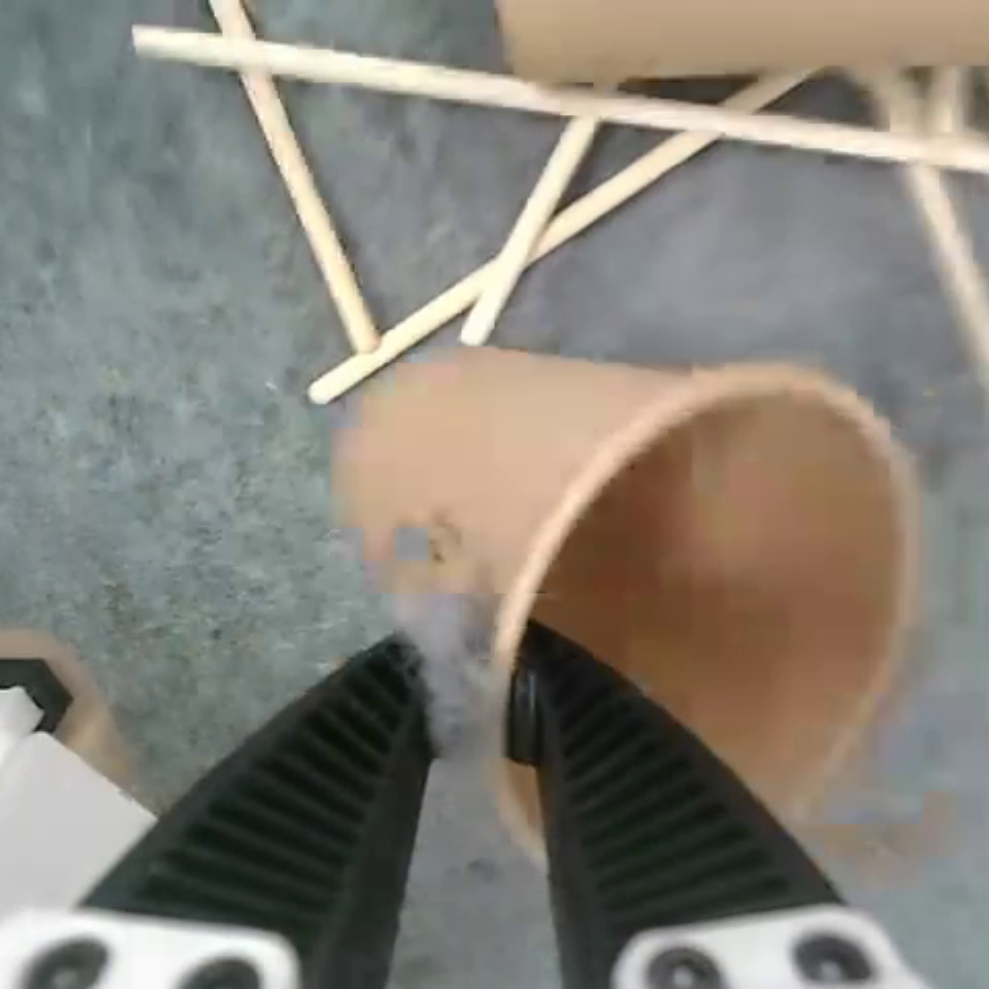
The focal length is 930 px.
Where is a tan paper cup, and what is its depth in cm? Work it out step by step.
Position in the image: (707, 526)
Edges: (347, 431), (903, 633)
Apparent size = √((903 − 347)² + (633 − 431)²) = 592 px
Real size ≈ 12.7 cm
Depth = focal length × real size / apparent size = 930 × 12.7 / 592 = 20.0 cm
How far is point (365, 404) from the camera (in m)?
0.215
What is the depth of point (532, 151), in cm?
20.2
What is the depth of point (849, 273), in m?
0.224
